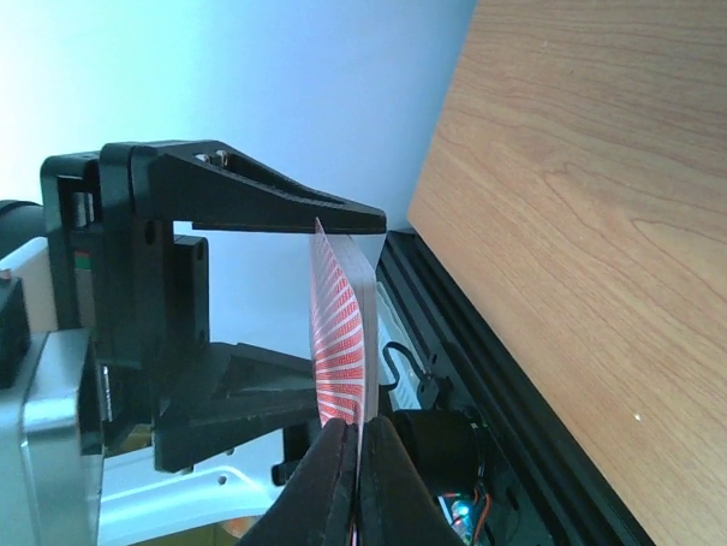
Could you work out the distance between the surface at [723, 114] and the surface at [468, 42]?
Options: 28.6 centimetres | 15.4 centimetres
28.6 centimetres
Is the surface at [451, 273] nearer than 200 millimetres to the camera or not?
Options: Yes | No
No
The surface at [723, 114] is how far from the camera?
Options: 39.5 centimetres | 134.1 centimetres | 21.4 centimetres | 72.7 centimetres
21.4 centimetres
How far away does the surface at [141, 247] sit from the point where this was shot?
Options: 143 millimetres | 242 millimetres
143 millimetres
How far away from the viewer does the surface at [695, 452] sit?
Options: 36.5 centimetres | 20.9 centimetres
20.9 centimetres
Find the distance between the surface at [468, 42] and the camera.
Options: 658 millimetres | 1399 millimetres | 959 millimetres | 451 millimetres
451 millimetres
